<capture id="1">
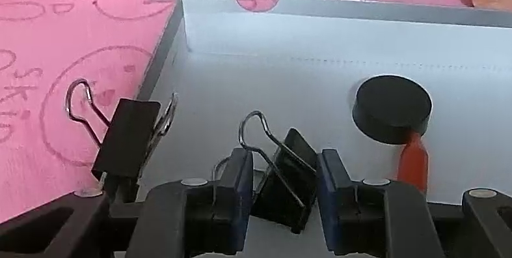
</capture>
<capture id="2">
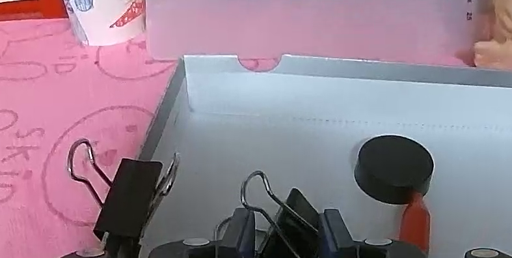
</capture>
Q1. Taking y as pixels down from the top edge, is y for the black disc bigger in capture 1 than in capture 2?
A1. No.

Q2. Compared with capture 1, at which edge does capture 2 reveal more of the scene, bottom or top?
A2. Top.

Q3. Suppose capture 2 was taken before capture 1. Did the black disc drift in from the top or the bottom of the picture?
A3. The bottom.

